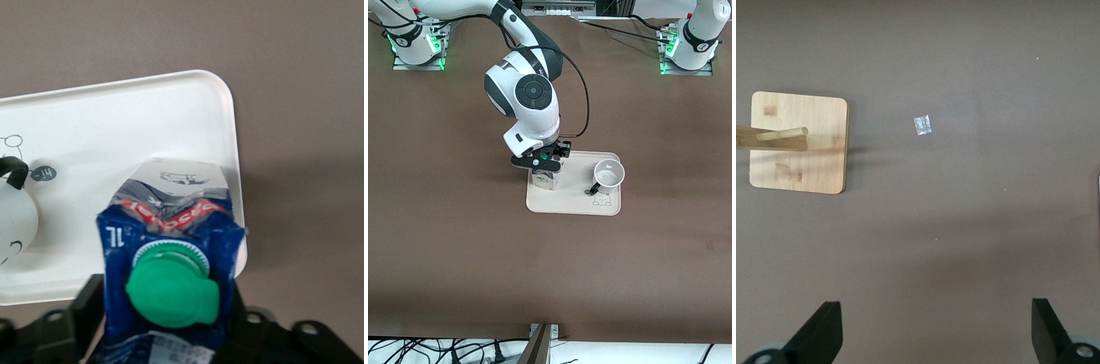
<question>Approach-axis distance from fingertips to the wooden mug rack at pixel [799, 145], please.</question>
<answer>about 35.5 cm</answer>
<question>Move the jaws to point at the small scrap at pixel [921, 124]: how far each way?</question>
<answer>5.2 cm left / 13.1 cm up</answer>
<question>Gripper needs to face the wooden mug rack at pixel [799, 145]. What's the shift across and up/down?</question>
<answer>24.4 cm left / 9.6 cm up</answer>
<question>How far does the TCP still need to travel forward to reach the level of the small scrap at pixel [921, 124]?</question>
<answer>about 38.5 cm</answer>
